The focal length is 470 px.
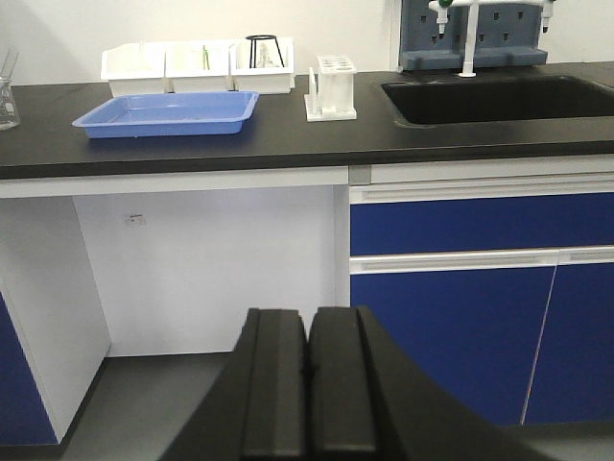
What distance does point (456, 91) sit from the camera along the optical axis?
124.8 centimetres

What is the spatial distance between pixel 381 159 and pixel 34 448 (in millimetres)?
1057

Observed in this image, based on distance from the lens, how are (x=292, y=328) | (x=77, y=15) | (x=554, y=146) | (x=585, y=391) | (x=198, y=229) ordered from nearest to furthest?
(x=292, y=328) → (x=554, y=146) → (x=585, y=391) → (x=198, y=229) → (x=77, y=15)

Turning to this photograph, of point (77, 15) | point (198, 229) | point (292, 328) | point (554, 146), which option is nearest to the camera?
point (292, 328)

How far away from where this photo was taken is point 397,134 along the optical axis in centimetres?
84.3

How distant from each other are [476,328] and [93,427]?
973mm

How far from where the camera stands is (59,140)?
2.905 feet

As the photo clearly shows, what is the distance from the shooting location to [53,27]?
4.509 feet

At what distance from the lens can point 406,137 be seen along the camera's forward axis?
2.705 feet

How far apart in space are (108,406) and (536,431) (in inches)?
42.54

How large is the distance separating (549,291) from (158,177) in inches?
29.43

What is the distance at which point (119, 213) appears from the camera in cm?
122.7

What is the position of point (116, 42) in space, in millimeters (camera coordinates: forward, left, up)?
(1394, 565, 507)

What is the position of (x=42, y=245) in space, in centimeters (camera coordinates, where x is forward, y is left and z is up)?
(105.9, 59.3, -6.7)

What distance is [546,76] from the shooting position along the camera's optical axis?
4.073 ft

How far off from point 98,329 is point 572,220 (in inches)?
47.37

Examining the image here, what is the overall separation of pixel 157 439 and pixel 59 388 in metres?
0.263

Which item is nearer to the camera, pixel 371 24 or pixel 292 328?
pixel 292 328

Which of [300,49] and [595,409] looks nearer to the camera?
[595,409]

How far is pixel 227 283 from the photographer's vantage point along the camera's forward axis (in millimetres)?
1323

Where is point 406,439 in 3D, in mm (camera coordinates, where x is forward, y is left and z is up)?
(67, -14, -31)

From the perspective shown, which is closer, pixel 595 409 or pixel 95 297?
pixel 595 409

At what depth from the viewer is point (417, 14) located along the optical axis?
52.81 inches
